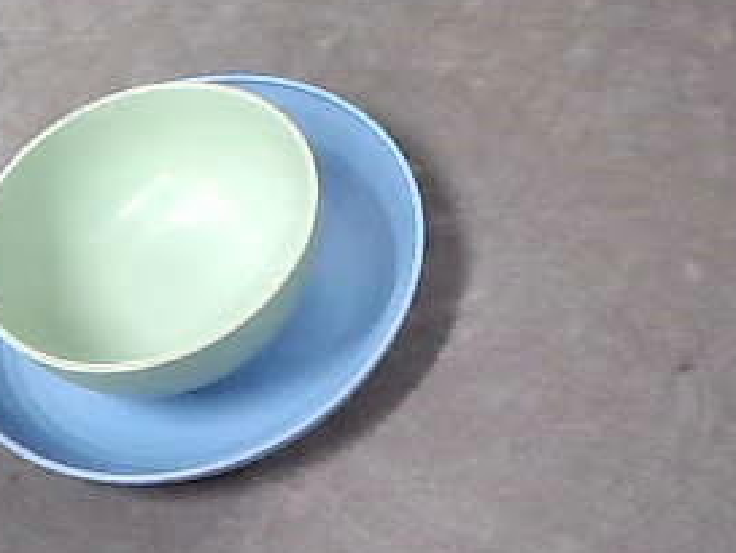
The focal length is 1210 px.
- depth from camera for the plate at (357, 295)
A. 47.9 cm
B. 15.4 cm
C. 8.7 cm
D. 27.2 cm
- A. 47.9 cm
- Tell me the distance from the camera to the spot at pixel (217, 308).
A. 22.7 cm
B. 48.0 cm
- B. 48.0 cm
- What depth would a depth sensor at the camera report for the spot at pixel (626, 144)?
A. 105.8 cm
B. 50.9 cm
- B. 50.9 cm
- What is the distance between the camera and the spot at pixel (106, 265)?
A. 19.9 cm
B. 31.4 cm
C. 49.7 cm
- C. 49.7 cm
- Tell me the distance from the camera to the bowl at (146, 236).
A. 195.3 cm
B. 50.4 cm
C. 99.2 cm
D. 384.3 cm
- B. 50.4 cm
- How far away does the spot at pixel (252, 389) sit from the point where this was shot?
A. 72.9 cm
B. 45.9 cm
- B. 45.9 cm
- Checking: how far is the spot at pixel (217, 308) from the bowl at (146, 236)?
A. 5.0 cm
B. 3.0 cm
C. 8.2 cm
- A. 5.0 cm
